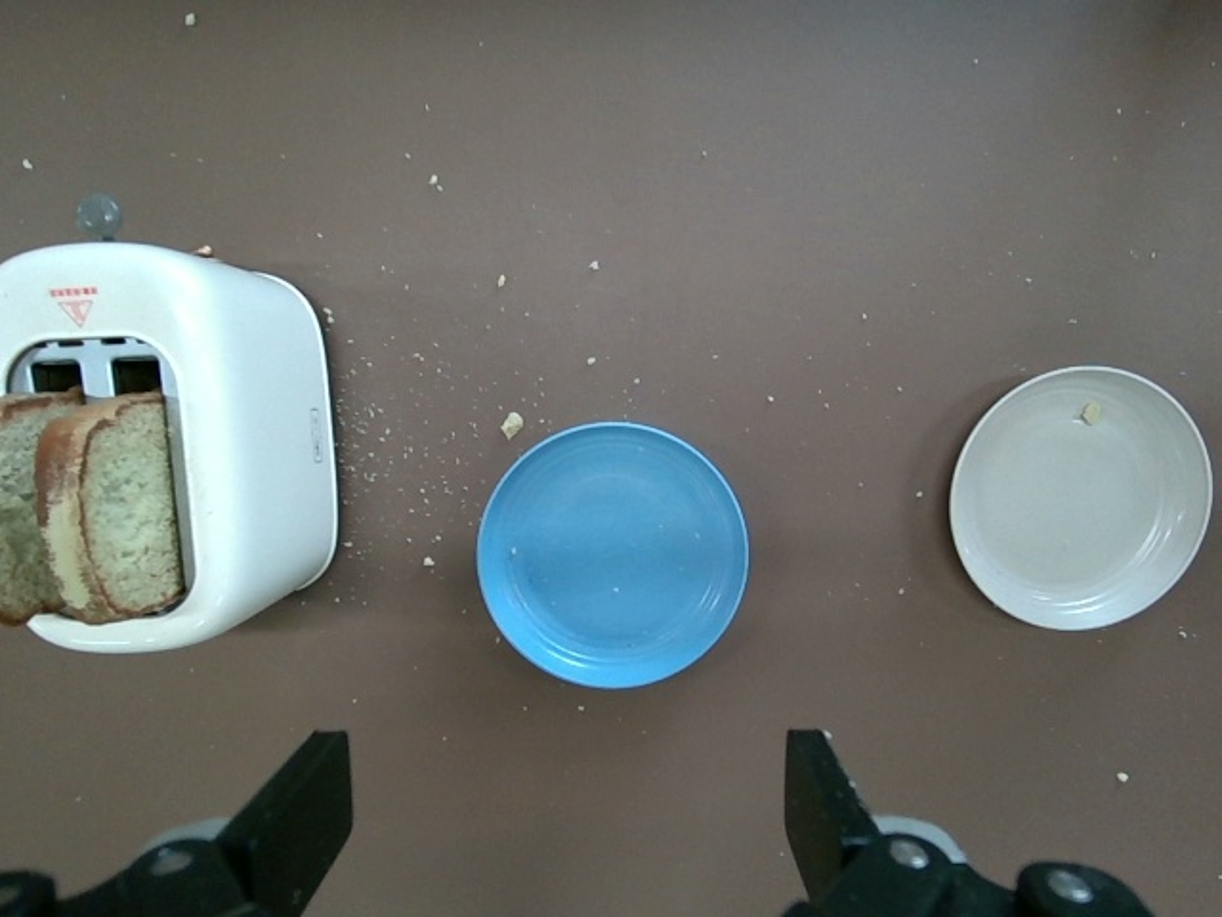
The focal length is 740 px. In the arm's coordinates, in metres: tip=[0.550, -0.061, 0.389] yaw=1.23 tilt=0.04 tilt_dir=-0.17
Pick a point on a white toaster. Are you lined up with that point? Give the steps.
White toaster: pixel (107, 319)
Where the gripper would land: (599, 482)
Error right in the picture ≈ -0.251 m
Error up in the picture ≈ 0.115 m
Picture right, in the arm's axes = (cos(yaw), sin(yaw)) = (cos(1.23), sin(1.23)) = (0.334, 0.942)
Picture up, in the arm's axes = (-sin(yaw), cos(yaw)) = (-0.942, 0.334)
Move = error right × picture right + error up × picture up = -0.251 × (0.334, 0.942) + 0.115 × (-0.942, 0.334) = (-0.192, -0.198) m
New position = tip + move = (0.550, -0.061) + (-0.192, -0.198) = (0.358, -0.259) m
Distance to move = √((-0.192)² + (-0.198)²) = 0.276 m
Lined up (within 0.02 m)? 0.276 ≥ 0.02, so no
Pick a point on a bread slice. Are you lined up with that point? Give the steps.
Bread slice: pixel (107, 520)
Where the gripper would land: (599, 482)
Error right in the picture ≈ -0.226 m
Error up in the picture ≈ 0.018 m (measured in the arm's xy plane; from this camera angle, the point appears below the landing spot)
Picture right, in the arm's axes = (cos(yaw), sin(yaw)) = (cos(1.23), sin(1.23)) = (0.334, 0.942)
Picture up, in the arm's axes = (-sin(yaw), cos(yaw)) = (-0.942, 0.334)
Move = error right × picture right + error up × picture up = -0.226 × (0.334, 0.942) + 0.018 × (-0.942, 0.334) = (-0.092, -0.207) m
New position = tip + move = (0.550, -0.061) + (-0.092, -0.207) = (0.458, -0.268) m
Distance to move = √((-0.092)² + (-0.207)²) = 0.227 m
Lined up (within 0.02 m)? 0.227 ≥ 0.02, so no
